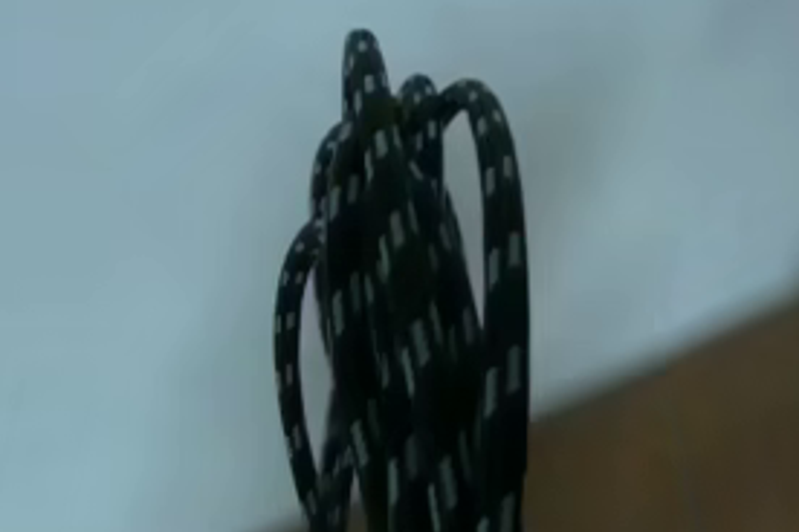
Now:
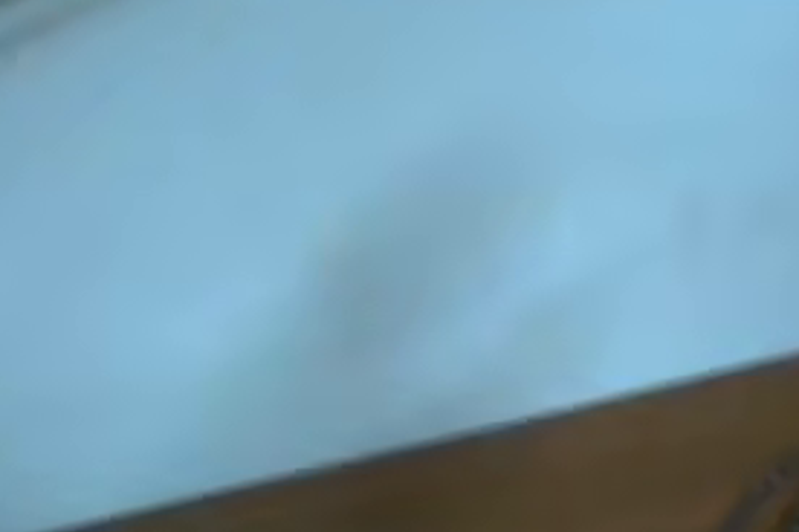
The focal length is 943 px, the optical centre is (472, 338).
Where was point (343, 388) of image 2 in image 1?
[90, 509]
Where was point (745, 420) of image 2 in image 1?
[650, 446]
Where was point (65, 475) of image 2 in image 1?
out of view
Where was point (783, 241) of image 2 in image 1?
[623, 176]
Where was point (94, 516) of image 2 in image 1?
out of view
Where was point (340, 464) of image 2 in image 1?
out of view
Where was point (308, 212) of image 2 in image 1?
out of view
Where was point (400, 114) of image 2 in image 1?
out of view
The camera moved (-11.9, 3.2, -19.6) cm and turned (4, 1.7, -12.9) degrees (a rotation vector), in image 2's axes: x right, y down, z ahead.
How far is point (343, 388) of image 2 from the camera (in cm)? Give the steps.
Match in image 1: (90, 509)
Lens distortion: small
With the camera's turn undone = (90, 509) rotated by (-4, -1.7, 12.9) degrees = (15, 484)
Parallax in x = 15 - 343 = -328 px
Pixels from centre = 15 - 472 = -457 px
Depth = (focal length × move right - pixels from centre × move ahead) / parallax = (943 × (-11.9) - (-457) × (-19.6)) / (-328) = (-11221.7 - 8957.2) / (-328) = -20178.9 / (-328) = 61.5 cm
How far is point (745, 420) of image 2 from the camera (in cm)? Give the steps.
Match in image 1: (650, 446)
Lens distortion: small
With the camera's turn undone = (650, 446) rotated by (-4, -1.7, 12.9) degrees = (587, 546)
Parallax in x = 587 - 745 = -158 px
Pixels from centre = 587 - 472 = 115 px
Depth = (focal length × move right - pixels from centre × move ahead) / parallax = (943 × (-11.9) - 115 × (-19.6)) / (-158) = (-11221.7 - (-2254)) / (-158) = -8967.7 / (-158) = 56.8 cm
